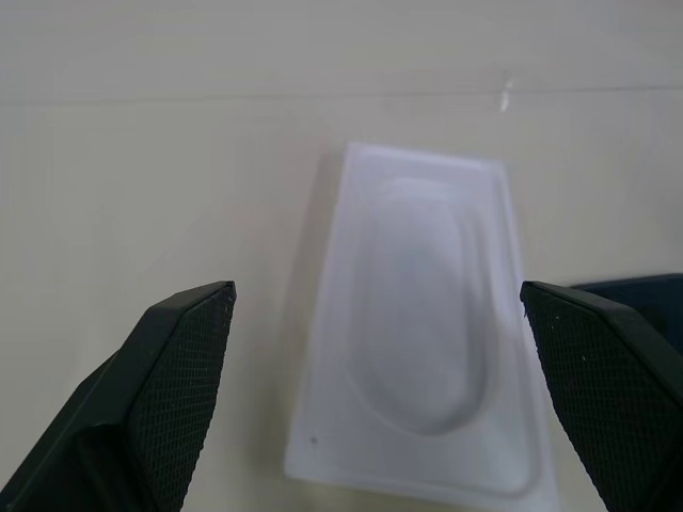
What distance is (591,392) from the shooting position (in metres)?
0.074

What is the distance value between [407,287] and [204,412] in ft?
0.389

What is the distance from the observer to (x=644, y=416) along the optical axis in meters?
0.062

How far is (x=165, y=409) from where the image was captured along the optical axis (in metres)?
0.064

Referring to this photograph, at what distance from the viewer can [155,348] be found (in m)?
0.065

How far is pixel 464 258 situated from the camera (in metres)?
0.196

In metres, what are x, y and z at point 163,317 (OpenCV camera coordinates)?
(-0.031, 0.010, 0.073)

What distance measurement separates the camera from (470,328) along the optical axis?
173 millimetres

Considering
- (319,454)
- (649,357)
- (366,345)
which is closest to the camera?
(649,357)

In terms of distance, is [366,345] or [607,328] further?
[366,345]

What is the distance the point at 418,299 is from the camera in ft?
0.594

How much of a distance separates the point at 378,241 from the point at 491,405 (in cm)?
8.6

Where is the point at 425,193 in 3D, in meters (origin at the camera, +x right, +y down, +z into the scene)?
(0.044, -0.033, 0.220)

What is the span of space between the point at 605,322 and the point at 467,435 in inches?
3.48

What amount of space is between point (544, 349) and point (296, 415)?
3.25 inches

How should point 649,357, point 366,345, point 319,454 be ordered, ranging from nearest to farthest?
point 649,357 → point 319,454 → point 366,345

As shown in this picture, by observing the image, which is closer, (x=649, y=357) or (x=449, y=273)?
(x=649, y=357)

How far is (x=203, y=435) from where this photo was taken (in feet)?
0.263

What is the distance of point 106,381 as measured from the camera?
0.060m

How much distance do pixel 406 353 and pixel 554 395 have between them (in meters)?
0.080

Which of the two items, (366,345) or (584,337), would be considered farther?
(366,345)

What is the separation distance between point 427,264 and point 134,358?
0.485 feet

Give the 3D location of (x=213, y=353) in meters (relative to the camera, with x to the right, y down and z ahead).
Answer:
(-0.027, 0.020, 0.087)
